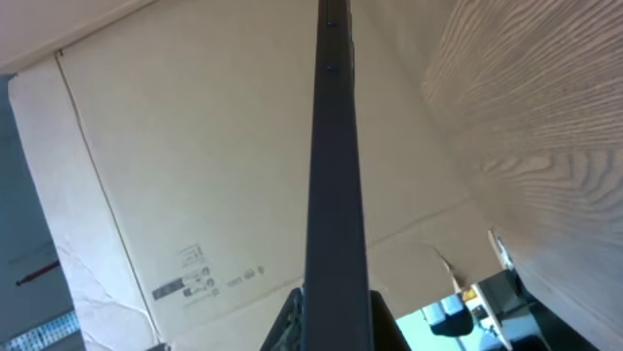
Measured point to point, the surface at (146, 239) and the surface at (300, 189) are 33.2 centimeters apart.
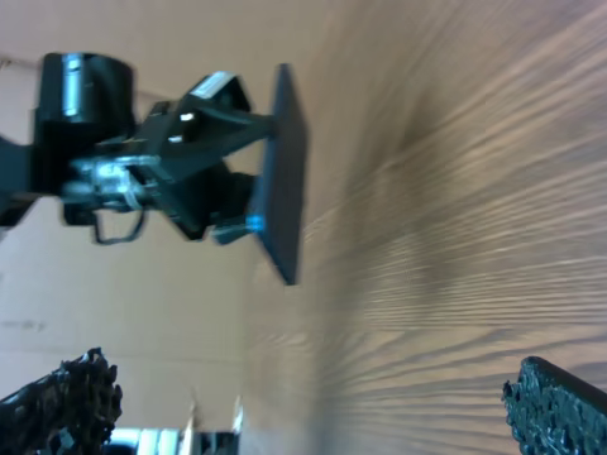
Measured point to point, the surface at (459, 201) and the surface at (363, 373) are 19.6 centimeters apart.
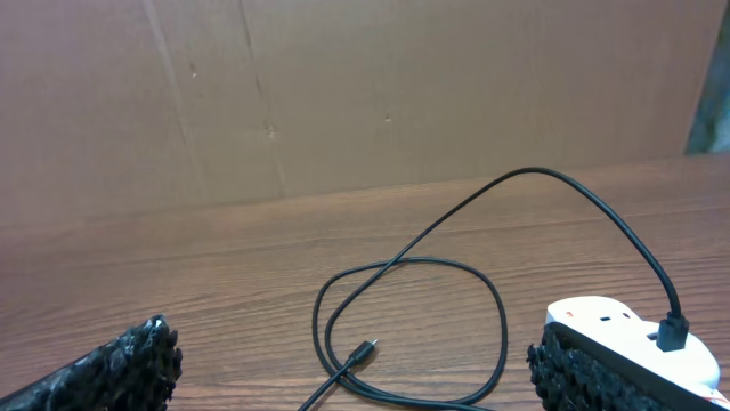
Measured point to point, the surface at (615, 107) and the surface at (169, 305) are 68.9 centimeters apart.
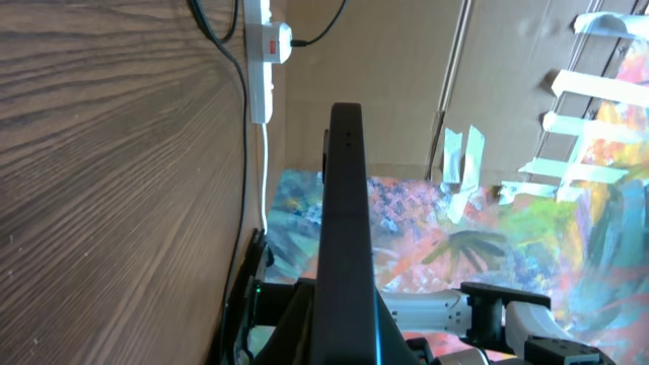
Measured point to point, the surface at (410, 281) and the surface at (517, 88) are 75.6 centimeters apart.
